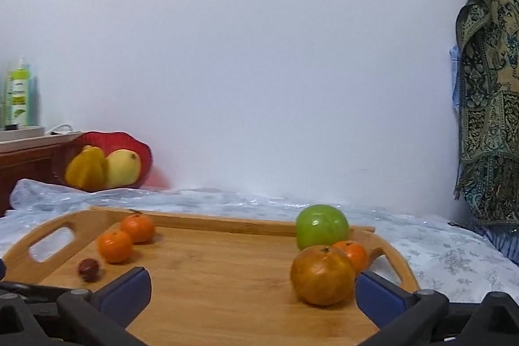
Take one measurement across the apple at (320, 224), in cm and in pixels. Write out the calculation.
Actual size ≈ 5.5 cm
Edges: (295, 229), (347, 220)
Size in the image = √((347 - 295)² + (229 - 220)²) = 53 px
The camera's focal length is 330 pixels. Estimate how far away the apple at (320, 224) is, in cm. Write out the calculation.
Distance = focal length × actual size / size in the image = 330 × 5.5 / 53 = 34.2 cm
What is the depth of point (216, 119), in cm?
74.8
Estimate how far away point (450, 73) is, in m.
0.65
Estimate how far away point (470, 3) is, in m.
0.57
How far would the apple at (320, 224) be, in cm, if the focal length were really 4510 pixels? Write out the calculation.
Distance = focal length × actual size / size in the image = 4510 × 5.5 / 53 = 468.0 cm
